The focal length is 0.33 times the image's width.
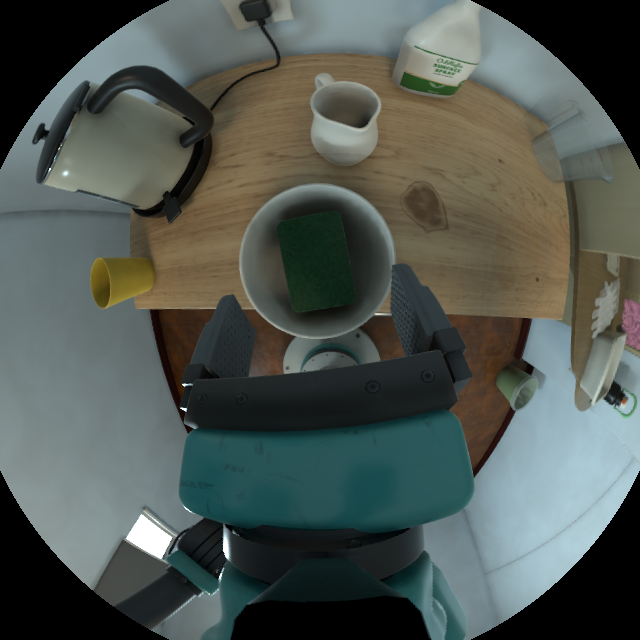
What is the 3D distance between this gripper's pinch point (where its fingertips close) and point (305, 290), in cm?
7.9

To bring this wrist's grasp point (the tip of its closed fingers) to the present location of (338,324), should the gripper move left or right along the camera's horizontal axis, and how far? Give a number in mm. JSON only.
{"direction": "right", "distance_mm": 22}

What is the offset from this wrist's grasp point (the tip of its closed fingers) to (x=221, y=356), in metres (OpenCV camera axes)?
(-0.047, 0.030, -0.032)

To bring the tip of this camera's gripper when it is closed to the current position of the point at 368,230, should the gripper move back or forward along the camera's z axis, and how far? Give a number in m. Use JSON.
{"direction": "forward", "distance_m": 0.072}

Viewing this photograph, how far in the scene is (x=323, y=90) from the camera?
113mm

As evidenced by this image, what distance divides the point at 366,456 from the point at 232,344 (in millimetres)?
92

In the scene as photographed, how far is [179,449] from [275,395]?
6.367 ft

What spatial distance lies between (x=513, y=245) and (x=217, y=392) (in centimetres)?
39.3

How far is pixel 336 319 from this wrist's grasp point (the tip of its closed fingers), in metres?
0.099

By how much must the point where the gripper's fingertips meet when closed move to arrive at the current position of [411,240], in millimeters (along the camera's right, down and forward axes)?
(117, -88, 106)

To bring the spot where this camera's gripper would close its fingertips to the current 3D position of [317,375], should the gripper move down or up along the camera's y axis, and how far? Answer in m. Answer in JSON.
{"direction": "down", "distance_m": 0.029}

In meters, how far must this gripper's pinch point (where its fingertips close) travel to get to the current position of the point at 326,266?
0.081

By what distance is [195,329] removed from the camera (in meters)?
1.190

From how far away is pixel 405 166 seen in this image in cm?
20.9

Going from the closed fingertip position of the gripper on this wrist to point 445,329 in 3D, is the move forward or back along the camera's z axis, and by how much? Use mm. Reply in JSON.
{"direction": "back", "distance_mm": 57}

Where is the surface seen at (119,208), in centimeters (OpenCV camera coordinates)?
(-107.9, -60.0, 66.5)

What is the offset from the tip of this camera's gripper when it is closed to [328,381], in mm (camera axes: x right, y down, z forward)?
(5, 31, -66)

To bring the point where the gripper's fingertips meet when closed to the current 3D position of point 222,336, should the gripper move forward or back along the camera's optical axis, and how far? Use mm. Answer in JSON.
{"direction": "back", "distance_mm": 28}

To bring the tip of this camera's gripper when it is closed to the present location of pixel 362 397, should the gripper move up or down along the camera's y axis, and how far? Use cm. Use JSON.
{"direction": "down", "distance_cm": 3.4}

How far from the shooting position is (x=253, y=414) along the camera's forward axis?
6.1 cm
